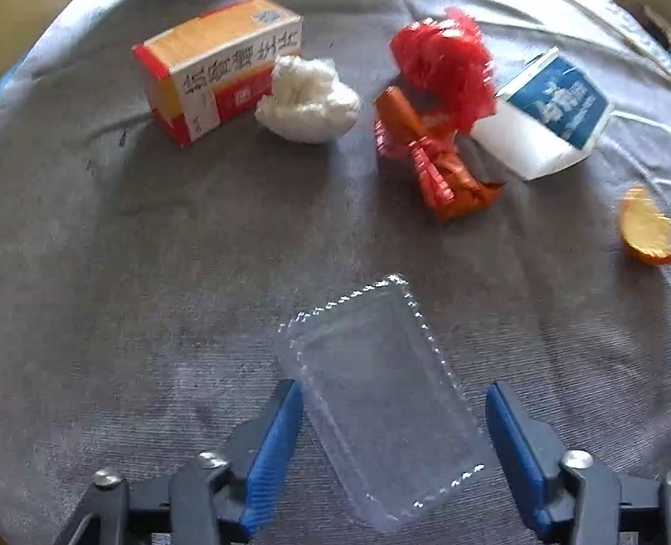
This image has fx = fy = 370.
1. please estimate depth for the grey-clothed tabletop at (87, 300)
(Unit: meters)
around 0.152 meters
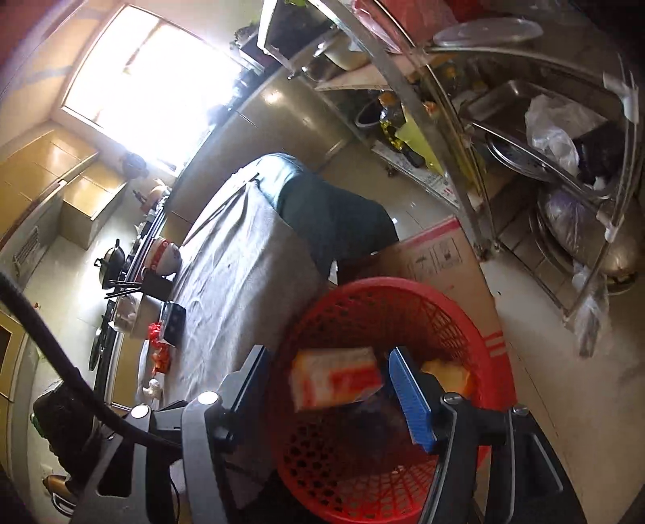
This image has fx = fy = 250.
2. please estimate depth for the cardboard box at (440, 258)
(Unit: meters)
around 0.342 meters
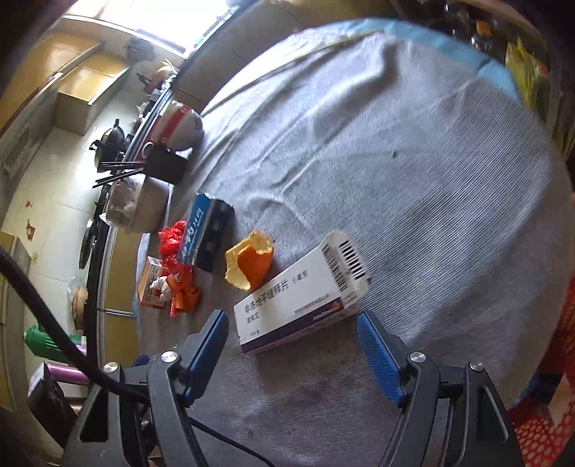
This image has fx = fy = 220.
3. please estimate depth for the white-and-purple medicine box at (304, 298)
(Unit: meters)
around 0.146 meters
